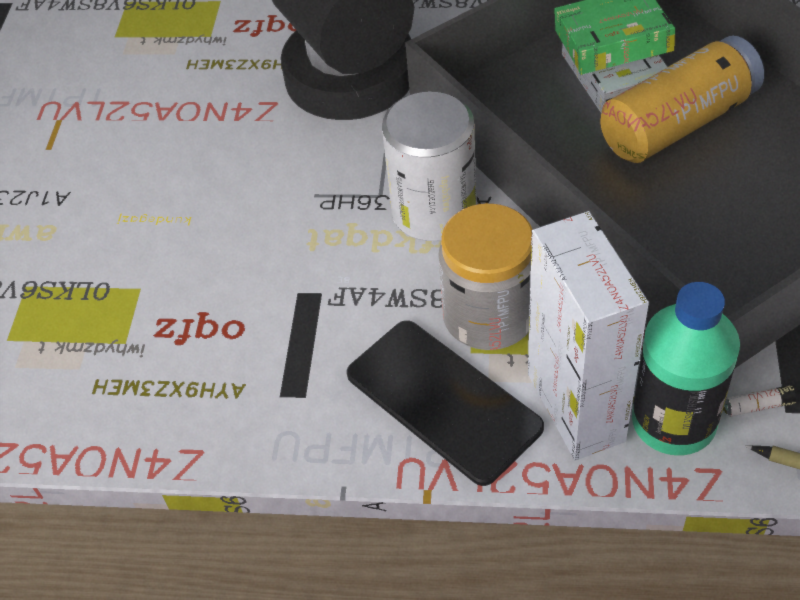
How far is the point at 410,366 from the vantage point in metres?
0.896

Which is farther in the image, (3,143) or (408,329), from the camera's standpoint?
(3,143)

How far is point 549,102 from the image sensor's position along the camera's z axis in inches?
42.24

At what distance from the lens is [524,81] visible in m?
1.093

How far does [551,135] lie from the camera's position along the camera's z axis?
3.433 ft

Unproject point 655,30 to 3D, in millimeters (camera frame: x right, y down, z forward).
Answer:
(229, -242, 1029)

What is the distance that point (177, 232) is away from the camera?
1.011 meters

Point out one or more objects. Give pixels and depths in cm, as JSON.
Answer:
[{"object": "can", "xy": [429, 162], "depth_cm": 90.3}, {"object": "bottle", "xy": [685, 372], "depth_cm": 76.0}]

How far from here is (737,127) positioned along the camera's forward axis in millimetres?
1036

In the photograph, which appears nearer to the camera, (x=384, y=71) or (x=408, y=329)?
(x=408, y=329)

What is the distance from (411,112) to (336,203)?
13.3 cm

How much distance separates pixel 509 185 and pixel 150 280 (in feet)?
1.047

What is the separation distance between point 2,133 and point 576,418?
2.095ft

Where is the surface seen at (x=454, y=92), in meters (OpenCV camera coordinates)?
(0.047, -0.180, 0.996)

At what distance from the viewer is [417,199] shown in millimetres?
939

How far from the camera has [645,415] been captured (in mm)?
825

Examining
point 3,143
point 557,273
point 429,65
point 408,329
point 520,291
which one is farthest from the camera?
point 3,143

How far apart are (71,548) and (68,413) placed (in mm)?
852
